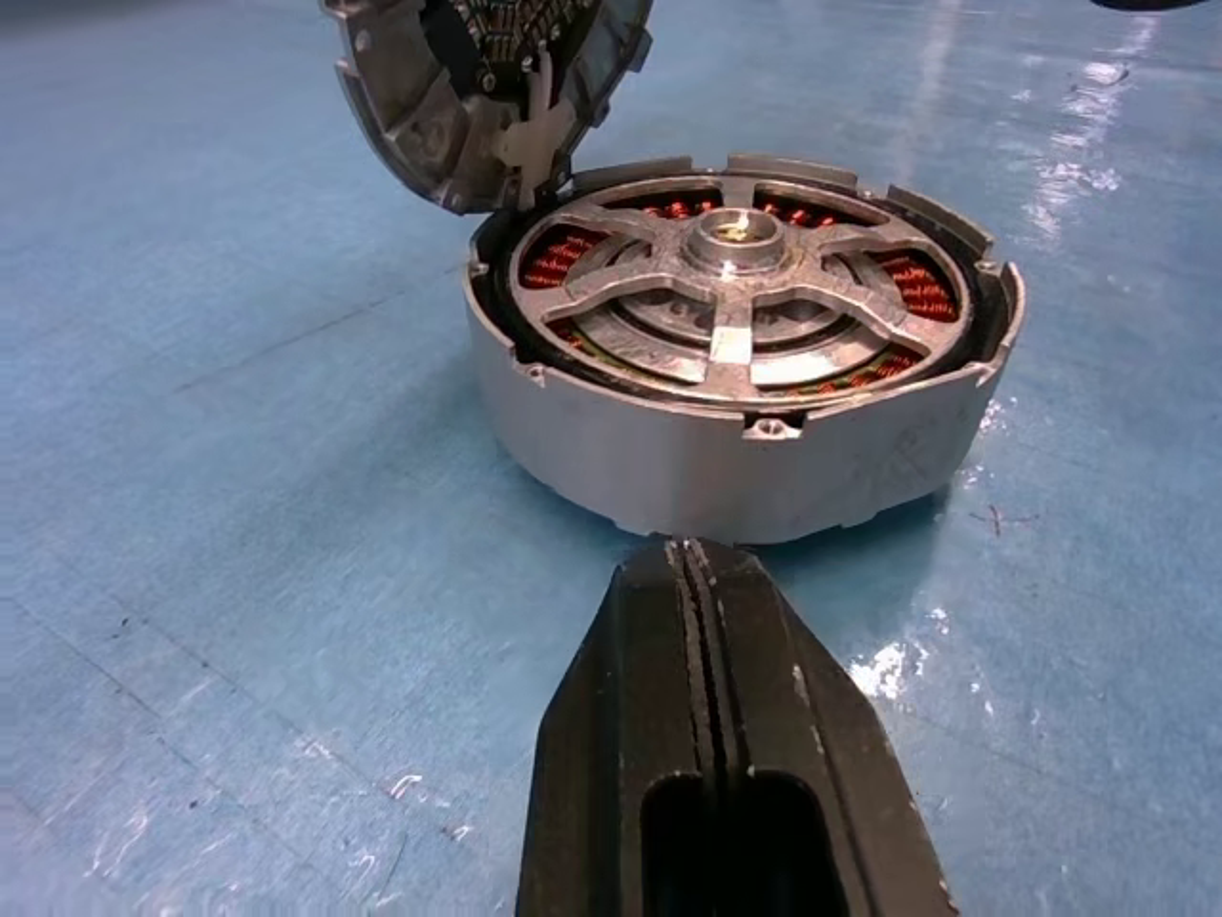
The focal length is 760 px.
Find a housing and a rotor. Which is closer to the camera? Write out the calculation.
Housing: pixel (743, 449), depth ≈ 10.1 cm
Rotor: pixel (736, 287), depth ≈ 12.5 cm
Compare the depths: 10.1 < 12.5
Answer: housing
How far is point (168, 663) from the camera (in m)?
0.110
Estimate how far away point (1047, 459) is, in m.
0.141
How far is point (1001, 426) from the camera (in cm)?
14.8
